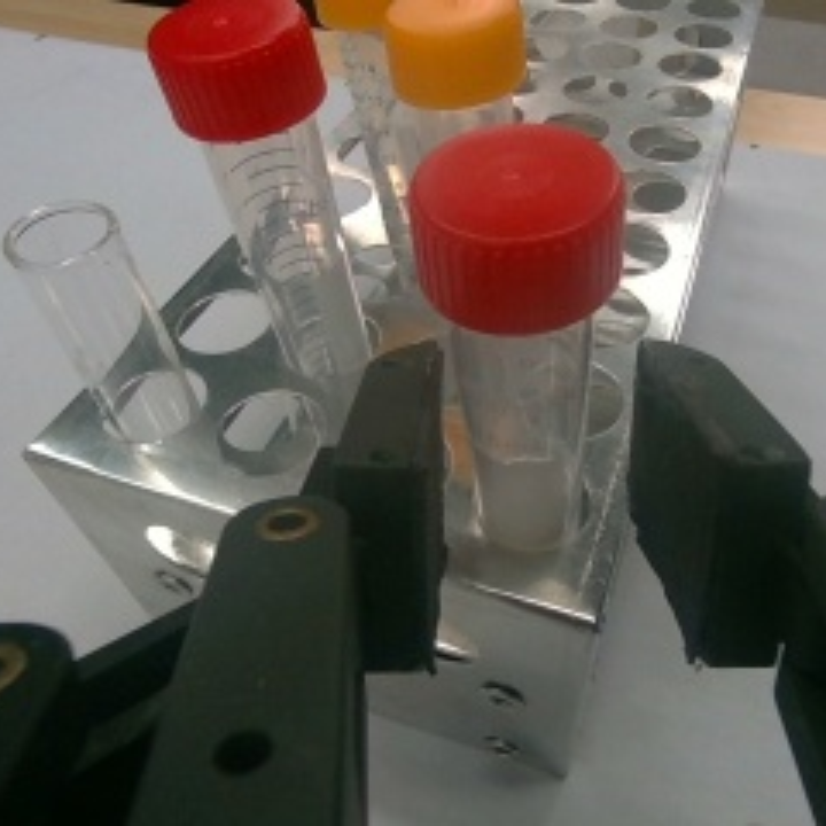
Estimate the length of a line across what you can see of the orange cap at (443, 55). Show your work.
True span ~ 2.0 cm
Edges: (390, 55), (524, 55)
Span in pixels = 524 - 390 = 134 px
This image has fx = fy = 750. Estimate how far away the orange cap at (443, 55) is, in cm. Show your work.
Depth = focal length * true span / span in pixels = 750 * 2.0 / 134 = 11.2 cm
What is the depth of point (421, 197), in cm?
7.0
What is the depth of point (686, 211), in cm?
17.1
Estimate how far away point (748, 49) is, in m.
0.229
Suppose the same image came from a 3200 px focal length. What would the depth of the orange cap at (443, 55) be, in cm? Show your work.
Depth = focal length * true span / span in pixels = 3200 * 2.0 / 134 = 47.8 cm
